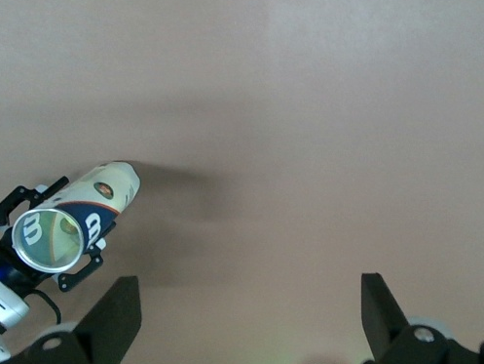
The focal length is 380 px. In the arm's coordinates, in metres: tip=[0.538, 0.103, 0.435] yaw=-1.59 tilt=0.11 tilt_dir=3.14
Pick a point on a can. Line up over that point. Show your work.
Can: pixel (54, 233)
Spot straight below the gripper: (265, 118)
Error right in the picture ≈ -0.260 m
Error up in the picture ≈ -0.114 m
Picture right, in the arm's axes = (cos(yaw), sin(yaw)) = (cos(-1.59), sin(-1.59)) = (-0.019, -1.000)
Picture up, in the arm's axes = (-sin(yaw), cos(yaw)) = (1.000, -0.019)
Move = error right × picture right + error up × picture up = -0.260 × (-0.019, -1.000) + (-0.114) × (1.000, -0.019) = (-0.109, 0.262) m
New position = tip + move = (0.538, 0.103) + (-0.109, 0.262) = (0.429, 0.365) m
Length of the move = √((-0.109)² + 0.262²) = 0.284 m
Lined up already (within 0.02 m)? 0.284 ≥ 0.02, so no
